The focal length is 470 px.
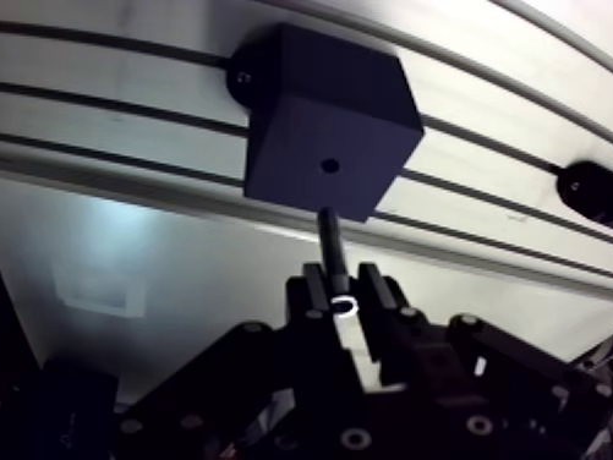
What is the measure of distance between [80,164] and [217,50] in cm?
14.9

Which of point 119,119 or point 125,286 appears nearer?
point 119,119

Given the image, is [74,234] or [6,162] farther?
[74,234]

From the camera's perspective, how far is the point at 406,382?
0.12m

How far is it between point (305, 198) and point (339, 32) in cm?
9.8

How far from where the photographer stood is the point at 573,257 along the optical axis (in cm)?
43.7

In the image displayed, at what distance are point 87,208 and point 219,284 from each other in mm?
147

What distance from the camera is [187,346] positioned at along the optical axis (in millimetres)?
550

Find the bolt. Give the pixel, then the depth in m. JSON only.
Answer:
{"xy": [330, 239], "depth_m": 0.193}

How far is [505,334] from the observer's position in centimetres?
12.9

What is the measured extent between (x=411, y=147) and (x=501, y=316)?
354 mm

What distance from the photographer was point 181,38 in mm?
250

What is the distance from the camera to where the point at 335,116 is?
216 mm

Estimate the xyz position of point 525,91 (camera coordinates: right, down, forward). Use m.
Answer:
(0.152, -0.094, 0.288)

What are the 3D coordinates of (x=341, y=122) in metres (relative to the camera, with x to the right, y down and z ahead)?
(0.017, -0.050, 0.218)

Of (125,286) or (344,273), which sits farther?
(125,286)

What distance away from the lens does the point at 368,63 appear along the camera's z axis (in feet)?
0.81

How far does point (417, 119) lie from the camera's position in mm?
228
